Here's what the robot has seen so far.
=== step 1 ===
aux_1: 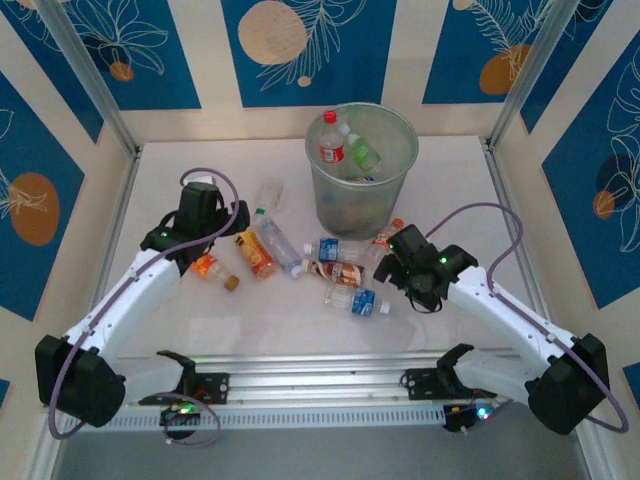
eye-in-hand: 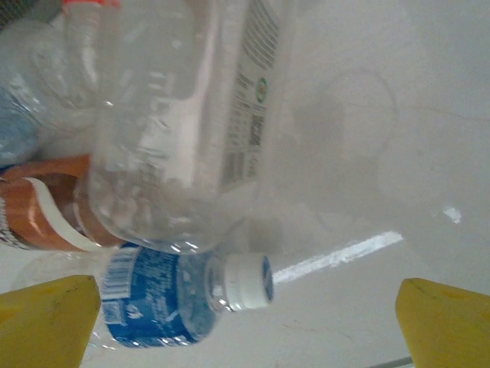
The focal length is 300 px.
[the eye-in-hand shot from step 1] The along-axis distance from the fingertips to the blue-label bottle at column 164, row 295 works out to 4.2 centimeters.
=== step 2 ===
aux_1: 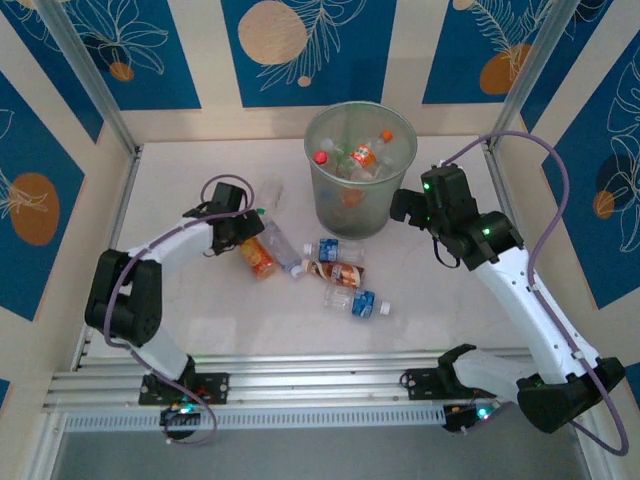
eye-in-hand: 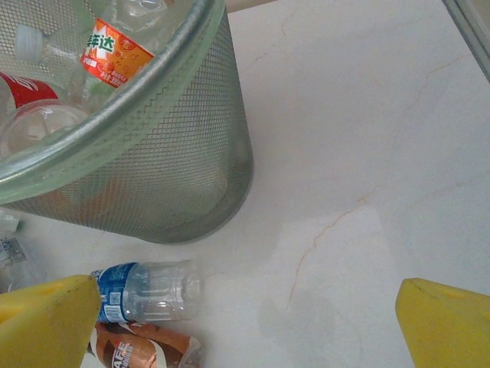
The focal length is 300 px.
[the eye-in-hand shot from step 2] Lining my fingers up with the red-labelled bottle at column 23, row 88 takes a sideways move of 18.2 centimeters to the left.
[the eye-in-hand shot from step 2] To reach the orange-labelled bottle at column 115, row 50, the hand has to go left.
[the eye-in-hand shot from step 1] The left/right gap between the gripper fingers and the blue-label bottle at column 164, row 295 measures 4.2 centimeters to the left.
